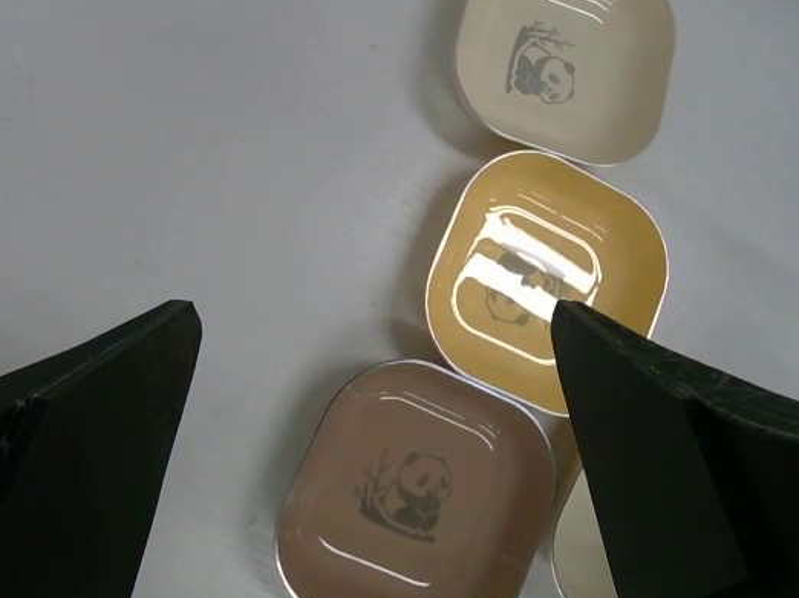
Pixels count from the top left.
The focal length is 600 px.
**Along the gripper's axis, how far is the panda-print plate at 417,507 ahead of the jaws, in cm? Leave out the unit.**
2.2

**Check whether the panda-print plate at 417,507 lies right of the TCP. (yes/no)**
Yes

